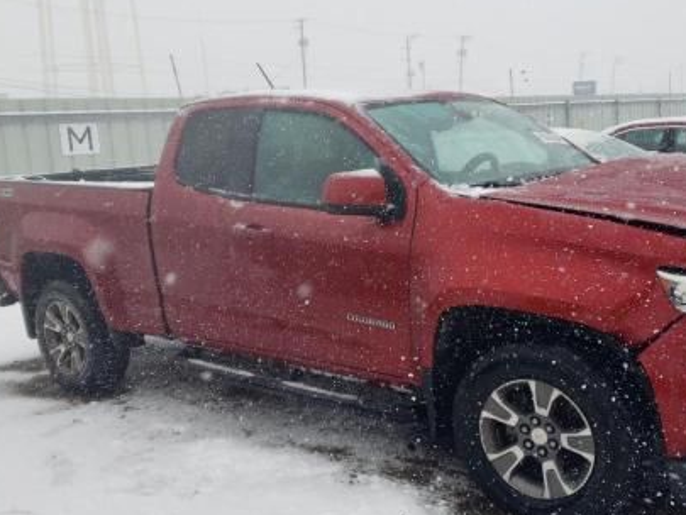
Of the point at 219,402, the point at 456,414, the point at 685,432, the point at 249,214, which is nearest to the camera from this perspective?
the point at 685,432

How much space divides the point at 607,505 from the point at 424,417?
3.49 ft

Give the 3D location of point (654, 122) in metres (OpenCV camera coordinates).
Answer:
(3.86, -1.67, 10.55)

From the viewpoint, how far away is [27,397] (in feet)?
19.7

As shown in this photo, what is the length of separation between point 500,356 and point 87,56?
240 ft

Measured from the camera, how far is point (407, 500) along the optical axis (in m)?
3.90

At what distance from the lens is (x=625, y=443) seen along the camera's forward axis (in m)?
3.22

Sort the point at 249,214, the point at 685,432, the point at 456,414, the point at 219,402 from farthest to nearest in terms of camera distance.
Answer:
the point at 219,402, the point at 249,214, the point at 456,414, the point at 685,432

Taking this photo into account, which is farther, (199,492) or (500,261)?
(199,492)

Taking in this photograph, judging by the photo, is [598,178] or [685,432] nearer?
[685,432]

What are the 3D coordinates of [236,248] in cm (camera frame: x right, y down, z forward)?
(-56, -5, 456)

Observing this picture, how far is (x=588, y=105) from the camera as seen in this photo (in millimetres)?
20325

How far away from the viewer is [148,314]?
523 centimetres

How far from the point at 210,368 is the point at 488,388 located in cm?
191

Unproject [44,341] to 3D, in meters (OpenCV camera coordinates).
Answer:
(-2.07, 0.59, 6.04)

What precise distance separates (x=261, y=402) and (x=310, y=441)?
0.85 meters

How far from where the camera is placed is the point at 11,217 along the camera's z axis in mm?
6025

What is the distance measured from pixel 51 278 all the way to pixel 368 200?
3038 mm

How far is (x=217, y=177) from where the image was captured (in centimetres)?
480

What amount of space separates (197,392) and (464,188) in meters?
2.86

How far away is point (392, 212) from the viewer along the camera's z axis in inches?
152

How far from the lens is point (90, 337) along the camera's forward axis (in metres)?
5.67

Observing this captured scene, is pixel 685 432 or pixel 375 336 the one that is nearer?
pixel 685 432
